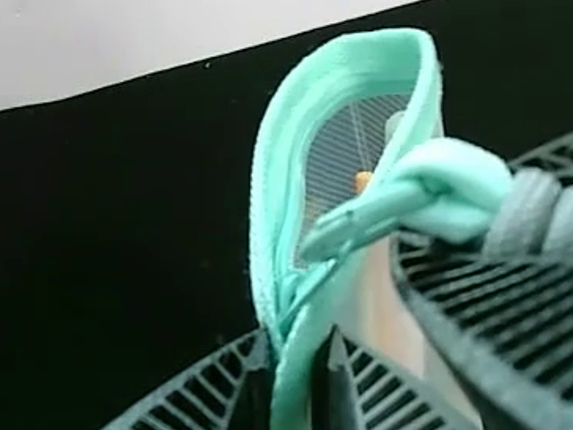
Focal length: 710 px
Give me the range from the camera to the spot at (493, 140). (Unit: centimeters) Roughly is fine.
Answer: 42 centimetres
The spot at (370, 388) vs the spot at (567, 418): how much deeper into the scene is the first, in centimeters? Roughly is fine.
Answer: 4 centimetres
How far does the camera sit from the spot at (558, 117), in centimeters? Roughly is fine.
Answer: 42 centimetres
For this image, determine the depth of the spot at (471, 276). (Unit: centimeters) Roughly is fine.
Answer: 11 centimetres
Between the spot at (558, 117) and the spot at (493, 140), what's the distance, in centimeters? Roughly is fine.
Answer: 4 centimetres
